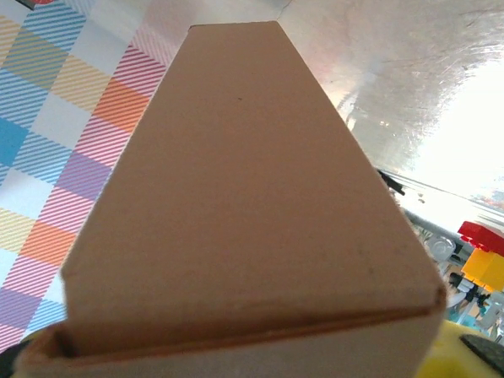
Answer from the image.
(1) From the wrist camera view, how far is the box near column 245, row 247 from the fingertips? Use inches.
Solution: 2.0 in
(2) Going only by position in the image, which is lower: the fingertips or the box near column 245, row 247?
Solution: the fingertips
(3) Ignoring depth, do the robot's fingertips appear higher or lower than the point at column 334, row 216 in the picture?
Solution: lower
